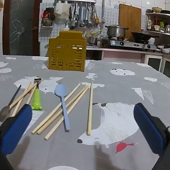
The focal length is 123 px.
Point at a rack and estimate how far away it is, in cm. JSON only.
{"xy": [67, 54], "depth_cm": 48.4}
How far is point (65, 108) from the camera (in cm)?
23.7
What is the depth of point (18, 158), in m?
0.12
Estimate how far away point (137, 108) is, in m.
0.10
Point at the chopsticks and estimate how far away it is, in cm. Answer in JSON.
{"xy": [56, 115], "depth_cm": 21.9}
